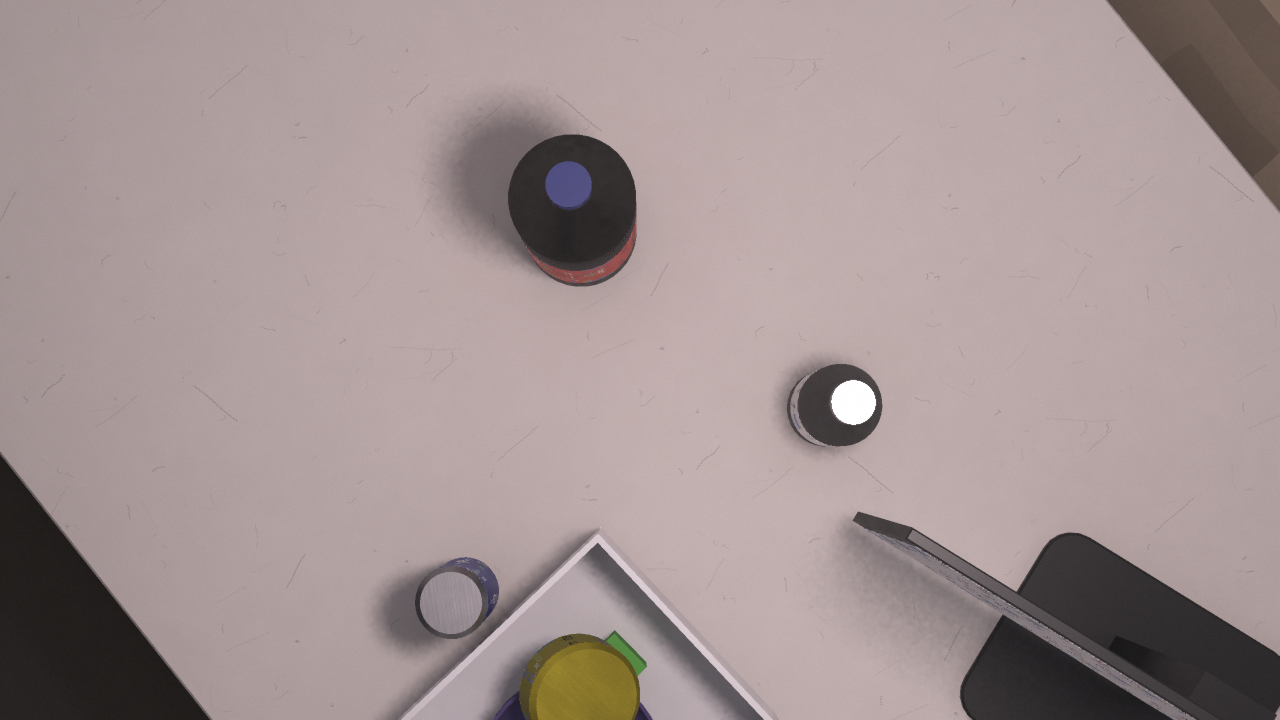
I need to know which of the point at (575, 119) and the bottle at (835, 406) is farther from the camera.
point at (575, 119)
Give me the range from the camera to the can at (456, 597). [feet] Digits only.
5.2
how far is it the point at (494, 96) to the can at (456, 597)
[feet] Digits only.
1.3
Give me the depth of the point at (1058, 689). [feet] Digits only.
5.6
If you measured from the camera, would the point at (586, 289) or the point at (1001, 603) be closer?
point at (1001, 603)
